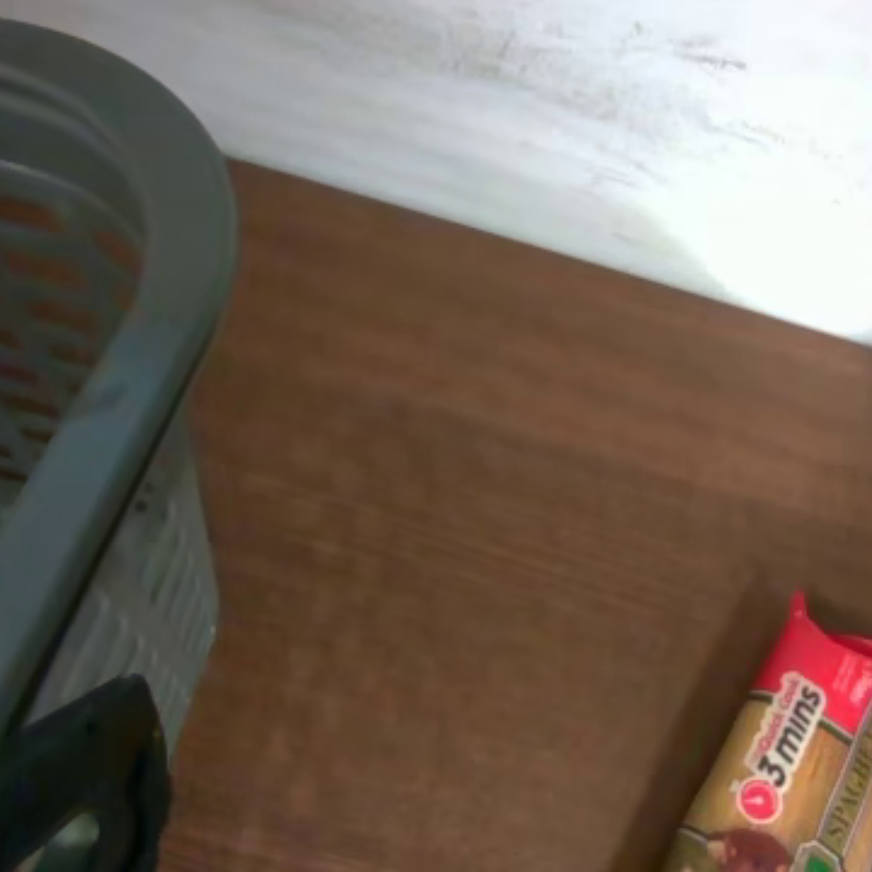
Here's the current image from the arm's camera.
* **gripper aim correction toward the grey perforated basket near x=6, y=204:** 6 inches left and 1 inch up
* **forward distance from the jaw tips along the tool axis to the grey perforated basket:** 7 inches
